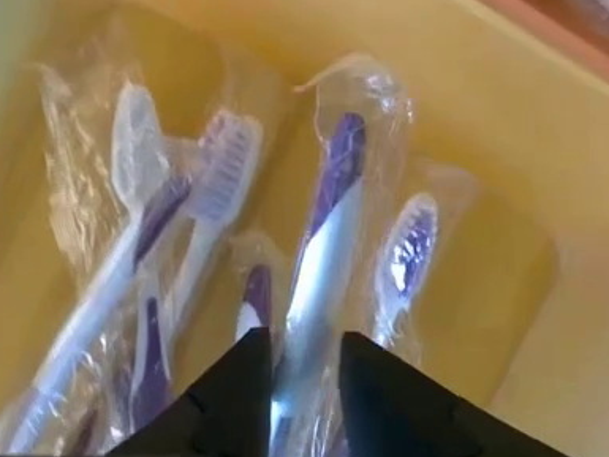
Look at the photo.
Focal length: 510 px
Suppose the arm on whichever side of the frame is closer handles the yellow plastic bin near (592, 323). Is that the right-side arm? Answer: Yes.
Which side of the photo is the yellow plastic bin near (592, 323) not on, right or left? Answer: Left.
